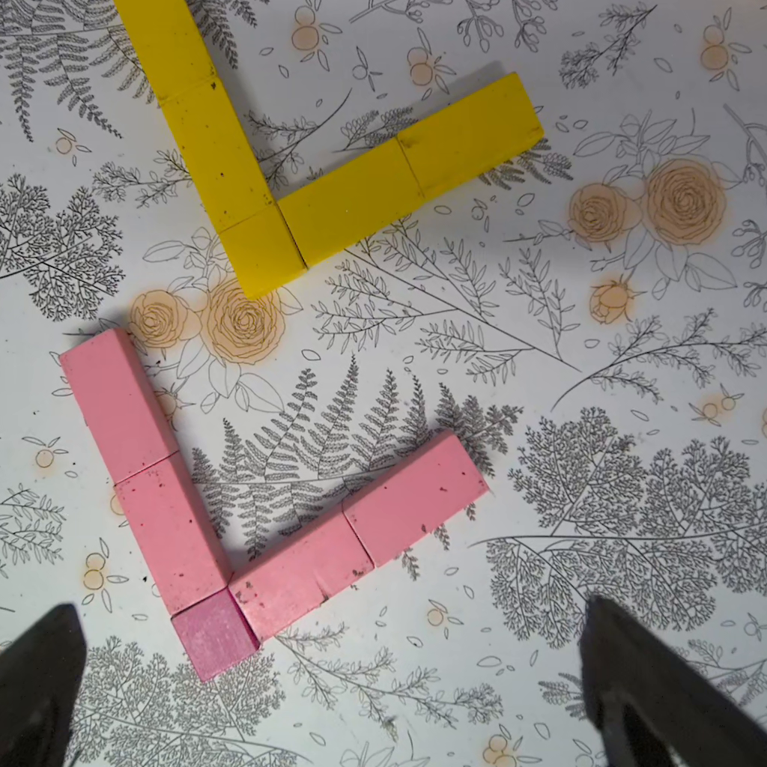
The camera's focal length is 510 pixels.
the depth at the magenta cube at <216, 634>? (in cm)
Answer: Its depth is about 22.7 centimetres.
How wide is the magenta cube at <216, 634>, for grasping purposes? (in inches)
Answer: It's about 1.2 inches across.
